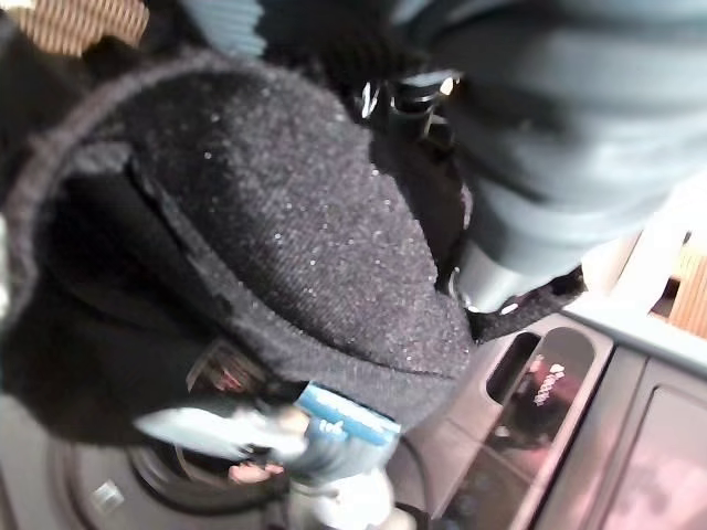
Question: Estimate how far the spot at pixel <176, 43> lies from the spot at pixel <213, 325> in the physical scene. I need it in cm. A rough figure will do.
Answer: It's about 6 centimetres.

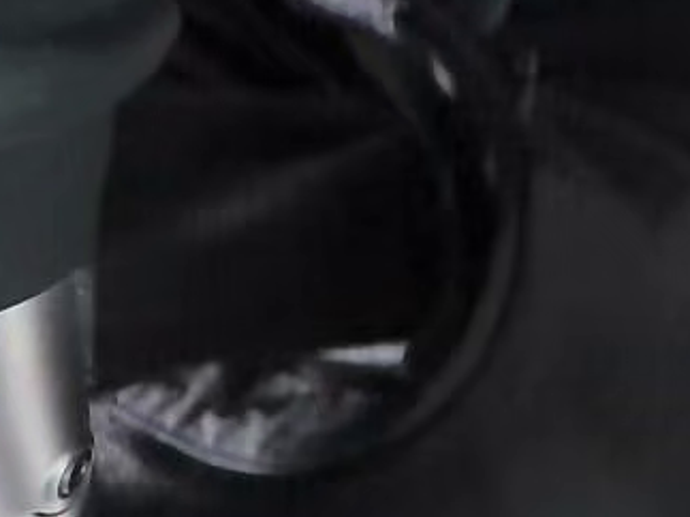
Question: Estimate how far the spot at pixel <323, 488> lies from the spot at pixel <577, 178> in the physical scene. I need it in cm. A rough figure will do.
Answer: It's about 8 centimetres.

